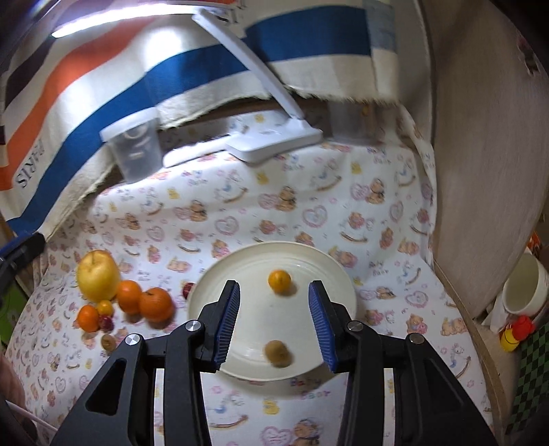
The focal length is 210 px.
Q: Which is the more distant of the plate at pixel 329,271 and the kiwi at pixel 277,353?
A: The plate, by depth.
Q: Which is the more distant of the spot at 124,263 and the spot at 344,178?
A: The spot at 124,263, by depth.
Q: How far into the scene is the spot at 263,190, counting from the camera, in mm?
A: Its depth is about 284 millimetres.
Q: How much distance separates the camera from the spot at 207,180, in mm?
A: Estimated at 274 millimetres.
Q: Depth reading at the spot at 443,131, in mm?
A: I'd estimate 201 millimetres.
Q: From where this photo was taken, how far away is the spot at 184,298, in mm?
A: Its depth is about 269 millimetres.
Q: Checking: how far is the spot at 314,210 from my camera right now, in mm?
A: The depth is 300 millimetres.
